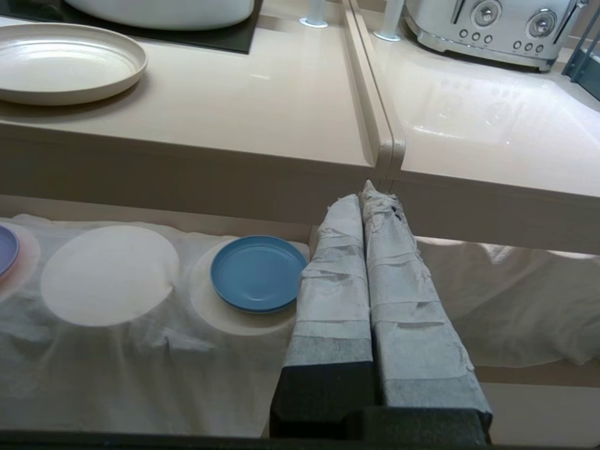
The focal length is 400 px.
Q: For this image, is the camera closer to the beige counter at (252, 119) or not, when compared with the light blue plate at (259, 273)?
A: yes
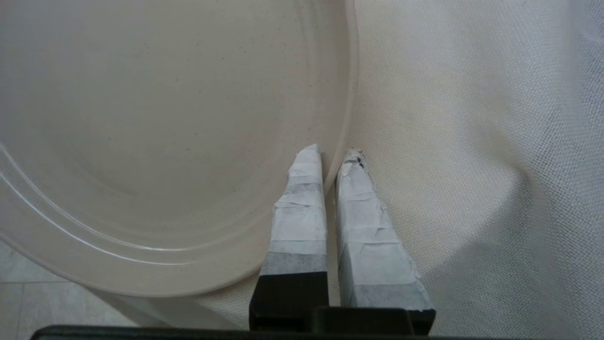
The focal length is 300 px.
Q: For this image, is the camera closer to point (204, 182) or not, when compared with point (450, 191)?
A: no
